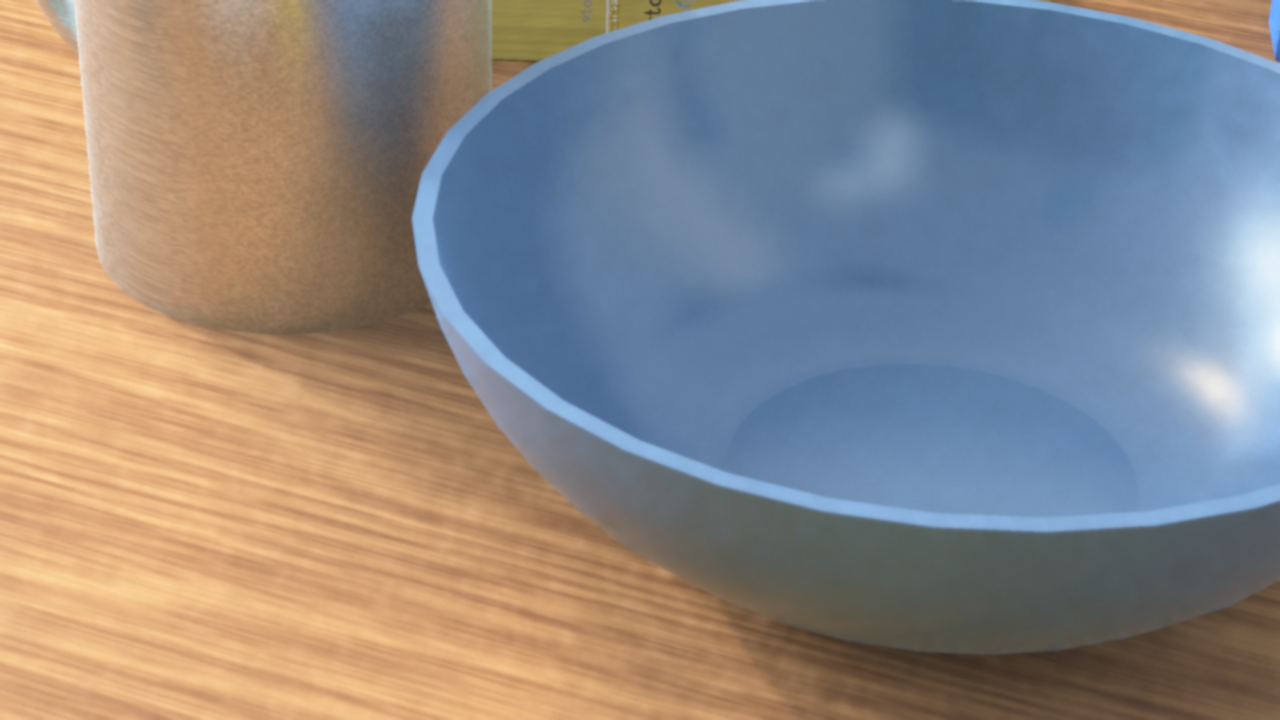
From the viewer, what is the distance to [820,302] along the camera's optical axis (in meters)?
0.475

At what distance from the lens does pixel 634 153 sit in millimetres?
468

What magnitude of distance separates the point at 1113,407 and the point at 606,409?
83mm

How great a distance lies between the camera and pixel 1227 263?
1.516ft

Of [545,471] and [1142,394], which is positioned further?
[1142,394]

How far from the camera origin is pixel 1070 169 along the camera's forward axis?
479mm

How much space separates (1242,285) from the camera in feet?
1.506

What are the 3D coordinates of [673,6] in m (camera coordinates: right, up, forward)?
(0.007, 0.070, 0.560)

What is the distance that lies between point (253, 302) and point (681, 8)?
12.8cm

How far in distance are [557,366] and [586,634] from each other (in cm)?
4.8

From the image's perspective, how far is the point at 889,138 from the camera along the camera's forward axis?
484 mm

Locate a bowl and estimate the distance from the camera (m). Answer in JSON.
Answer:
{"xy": [887, 310], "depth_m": 0.476}

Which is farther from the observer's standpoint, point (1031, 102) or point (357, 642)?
point (1031, 102)

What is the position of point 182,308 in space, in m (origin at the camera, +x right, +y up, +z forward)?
(-0.077, 0.009, 0.479)

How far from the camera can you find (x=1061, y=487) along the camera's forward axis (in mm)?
437

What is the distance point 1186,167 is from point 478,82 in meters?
0.120

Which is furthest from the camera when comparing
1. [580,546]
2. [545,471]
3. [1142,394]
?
[1142,394]

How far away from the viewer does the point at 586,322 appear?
450 millimetres
